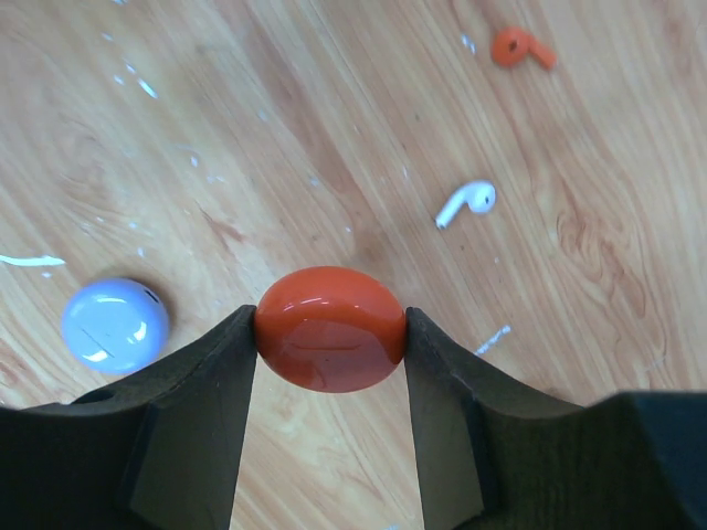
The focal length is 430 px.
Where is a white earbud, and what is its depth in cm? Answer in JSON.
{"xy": [477, 193], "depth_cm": 21.2}
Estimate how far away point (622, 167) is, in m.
0.222
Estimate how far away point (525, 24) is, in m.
0.201
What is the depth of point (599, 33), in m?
0.204
